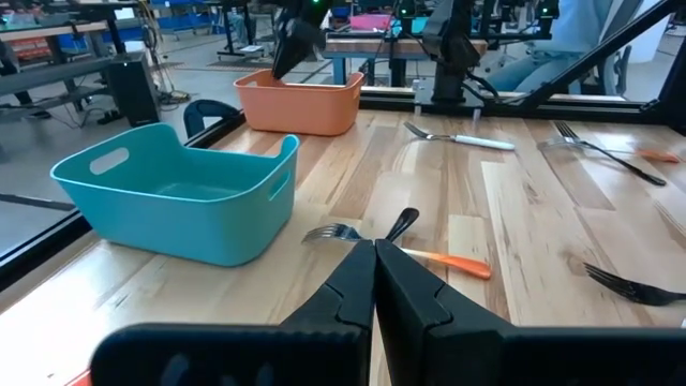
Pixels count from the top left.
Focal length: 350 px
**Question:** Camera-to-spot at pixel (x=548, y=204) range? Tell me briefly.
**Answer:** Depth: 15.1 in.

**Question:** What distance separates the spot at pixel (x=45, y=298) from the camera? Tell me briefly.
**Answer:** Maybe 11.0 in.

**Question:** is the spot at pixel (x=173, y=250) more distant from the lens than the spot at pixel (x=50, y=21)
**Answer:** no

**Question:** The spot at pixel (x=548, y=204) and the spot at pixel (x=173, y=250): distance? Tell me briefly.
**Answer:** I'd say 15.3 in.

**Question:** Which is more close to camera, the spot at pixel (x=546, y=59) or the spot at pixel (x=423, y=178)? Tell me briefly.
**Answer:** The nearer one is the spot at pixel (x=423, y=178).

